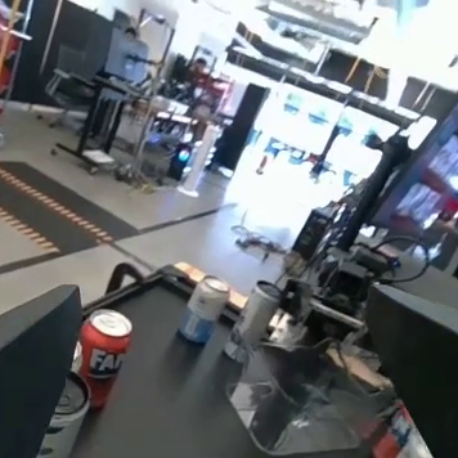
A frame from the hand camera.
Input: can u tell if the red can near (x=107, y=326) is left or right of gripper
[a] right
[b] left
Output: [b] left
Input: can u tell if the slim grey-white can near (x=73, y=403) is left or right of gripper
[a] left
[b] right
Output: [a] left
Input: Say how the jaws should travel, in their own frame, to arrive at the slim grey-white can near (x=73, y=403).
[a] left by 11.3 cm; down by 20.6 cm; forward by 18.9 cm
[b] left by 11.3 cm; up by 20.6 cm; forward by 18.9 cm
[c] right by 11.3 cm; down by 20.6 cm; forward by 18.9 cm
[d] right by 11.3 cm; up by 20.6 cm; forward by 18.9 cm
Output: [a] left by 11.3 cm; down by 20.6 cm; forward by 18.9 cm
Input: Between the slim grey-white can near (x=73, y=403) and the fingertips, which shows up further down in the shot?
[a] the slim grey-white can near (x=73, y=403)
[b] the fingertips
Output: [a] the slim grey-white can near (x=73, y=403)
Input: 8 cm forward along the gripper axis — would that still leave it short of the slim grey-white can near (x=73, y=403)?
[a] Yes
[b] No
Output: [a] Yes
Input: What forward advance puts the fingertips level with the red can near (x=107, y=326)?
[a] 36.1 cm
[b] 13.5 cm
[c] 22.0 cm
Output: [a] 36.1 cm
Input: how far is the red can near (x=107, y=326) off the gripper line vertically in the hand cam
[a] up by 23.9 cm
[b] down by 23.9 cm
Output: [b] down by 23.9 cm
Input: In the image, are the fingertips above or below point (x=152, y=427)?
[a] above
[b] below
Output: [a] above
